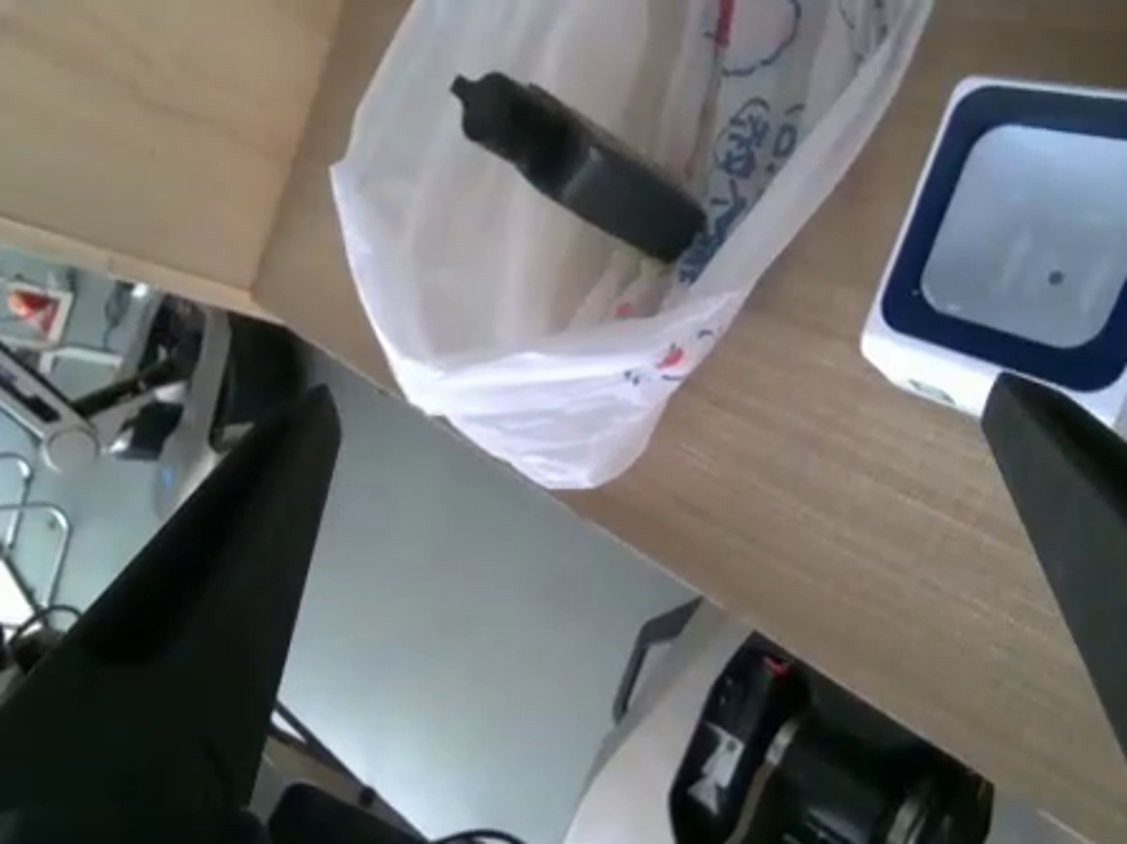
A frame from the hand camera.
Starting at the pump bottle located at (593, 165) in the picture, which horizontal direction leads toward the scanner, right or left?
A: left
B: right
B
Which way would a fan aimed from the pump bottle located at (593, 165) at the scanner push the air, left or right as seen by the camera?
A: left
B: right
B
